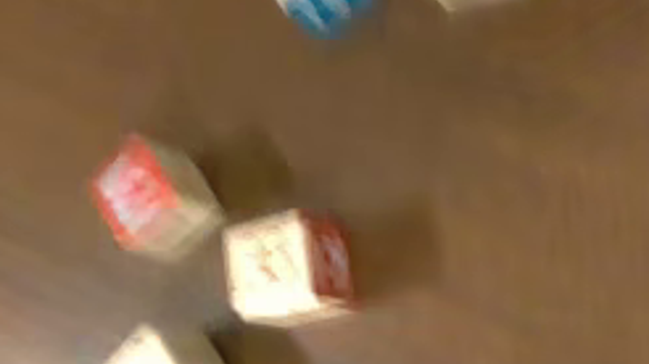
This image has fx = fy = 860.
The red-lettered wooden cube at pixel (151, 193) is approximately 0.045m in width.
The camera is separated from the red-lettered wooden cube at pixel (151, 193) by 0.313m.
